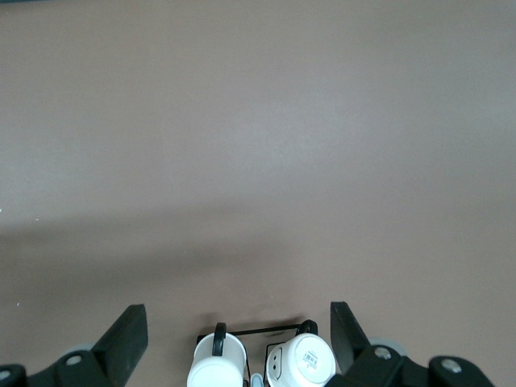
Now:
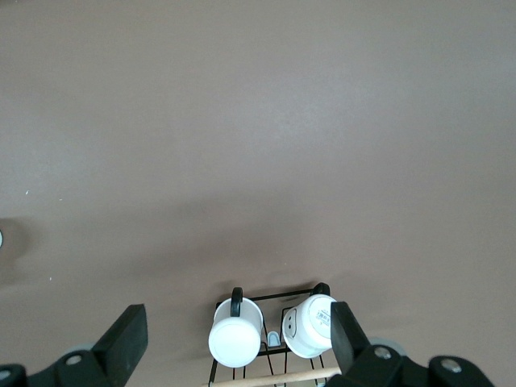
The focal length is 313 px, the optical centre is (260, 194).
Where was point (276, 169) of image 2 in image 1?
[267, 199]
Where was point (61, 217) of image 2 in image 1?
[36, 238]
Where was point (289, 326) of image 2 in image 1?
[274, 367]
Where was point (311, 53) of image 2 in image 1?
[308, 84]
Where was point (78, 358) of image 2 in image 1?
on the gripper
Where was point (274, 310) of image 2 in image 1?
[258, 346]
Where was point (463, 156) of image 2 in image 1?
[454, 194]
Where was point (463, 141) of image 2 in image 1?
[454, 179]
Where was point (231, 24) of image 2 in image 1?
[229, 51]
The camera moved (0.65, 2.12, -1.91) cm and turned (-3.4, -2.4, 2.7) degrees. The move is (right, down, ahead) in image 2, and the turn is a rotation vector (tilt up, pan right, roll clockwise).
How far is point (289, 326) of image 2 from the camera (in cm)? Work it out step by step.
Same point in image 1: (274, 367)
Lens distortion: small
With the camera's turn undone = (274, 367) rotated by (3.4, 2.4, -2.7) degrees = (294, 343)
Parallax in y = 343 − 326 = 17 px
Pixels from centre = 343 − 194 = 149 px
Depth = (focal length × move down − pixels from centre × move ahead) / parallax = (313 × 2.12 − 149 × (-1.91)) / 17 = (663.56 − (-284.59)) / 17 = 948.15 / 17 = 55.8 cm
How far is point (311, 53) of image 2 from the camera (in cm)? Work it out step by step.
Same point in image 1: (308, 84)
Lens distortion: small
With the camera's turn undone = (308, 84) rotated by (3.4, 2.4, -2.7) degrees = (317, 59)
Parallax in x = 317 − 311 = 6 px, too small to triangulate
Depth ≈ 58.5 cm
